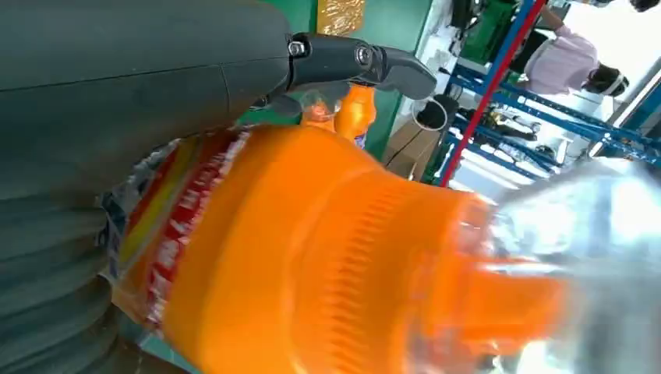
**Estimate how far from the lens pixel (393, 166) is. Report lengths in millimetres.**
I'd say 968 mm.

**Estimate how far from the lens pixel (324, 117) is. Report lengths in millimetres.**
I'd say 484 mm.

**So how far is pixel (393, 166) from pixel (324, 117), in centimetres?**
51.8 cm or so.

